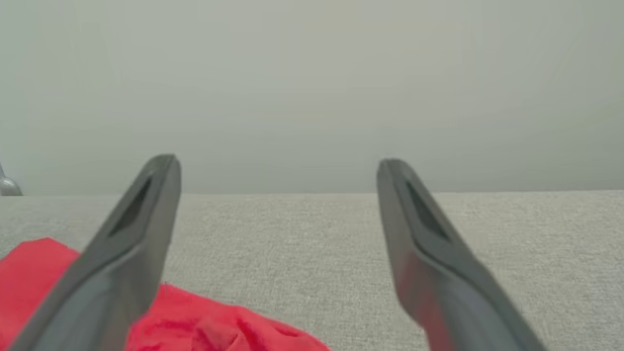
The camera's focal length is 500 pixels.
[request] The point at x=181, y=33 and the point at x=310, y=282: which is further from the camera?
[reply] the point at x=181, y=33
[request] What's the depth of the point at x=515, y=150 in this frame? (in m) Roughly is fine.
[reply] ~0.58 m
[request] Quick check: how far is the point at x=55, y=1 from the point at x=118, y=68? (in m) Roughly is fine.
[reply] ~0.12 m
[request] The point at x=310, y=282 to the point at x=291, y=127, how far? (in m) Roughly is fine.
[reply] ~0.32 m
[request] Depth of the point at x=118, y=68 from the viewer? (in m) Roughly is fine.
[reply] ~0.63 m
[request] Distance between the point at x=20, y=167 and the point at x=515, y=150 please
(in m) Roughly is fine.
[reply] ~0.72 m
[request] Given 1 m, is the point at x=20, y=167 nearer the camera than that? True or false?
[reply] true
